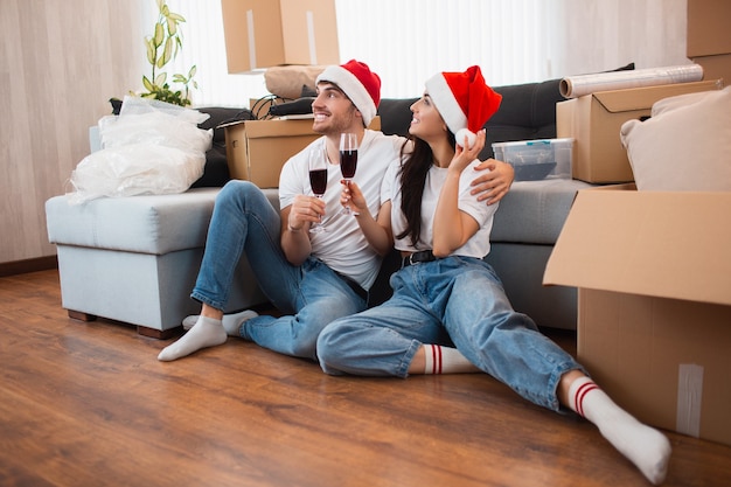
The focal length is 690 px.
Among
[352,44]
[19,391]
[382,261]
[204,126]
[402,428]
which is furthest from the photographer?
[352,44]

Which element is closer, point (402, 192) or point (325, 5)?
point (402, 192)

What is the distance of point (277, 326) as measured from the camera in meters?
2.02

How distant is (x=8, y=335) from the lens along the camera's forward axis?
241 centimetres

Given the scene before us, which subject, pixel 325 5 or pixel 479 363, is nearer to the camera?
pixel 479 363

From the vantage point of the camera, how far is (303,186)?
2092 mm

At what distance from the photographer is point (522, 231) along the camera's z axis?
6.72 feet

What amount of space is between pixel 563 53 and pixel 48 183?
111 inches

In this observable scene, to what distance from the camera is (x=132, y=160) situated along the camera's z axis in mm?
2414

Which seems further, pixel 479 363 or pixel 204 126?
pixel 204 126

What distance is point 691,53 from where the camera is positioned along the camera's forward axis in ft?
8.08

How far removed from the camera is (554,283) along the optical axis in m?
1.29

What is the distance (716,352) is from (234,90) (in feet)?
11.5

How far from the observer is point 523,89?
2.78 metres

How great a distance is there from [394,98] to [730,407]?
228cm

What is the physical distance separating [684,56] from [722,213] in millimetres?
1833

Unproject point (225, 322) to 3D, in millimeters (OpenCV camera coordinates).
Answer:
(-442, 252, 2195)

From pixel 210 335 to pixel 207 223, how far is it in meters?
0.43

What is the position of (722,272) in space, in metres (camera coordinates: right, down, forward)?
(0.59, 0.05, 1.14)

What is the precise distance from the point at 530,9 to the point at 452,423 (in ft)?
7.38

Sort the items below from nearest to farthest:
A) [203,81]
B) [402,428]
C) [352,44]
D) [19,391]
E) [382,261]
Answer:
1. [402,428]
2. [19,391]
3. [382,261]
4. [352,44]
5. [203,81]

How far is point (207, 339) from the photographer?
2.06 m

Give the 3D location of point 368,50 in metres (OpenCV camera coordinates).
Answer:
(0.02, -1.01, 3.63)
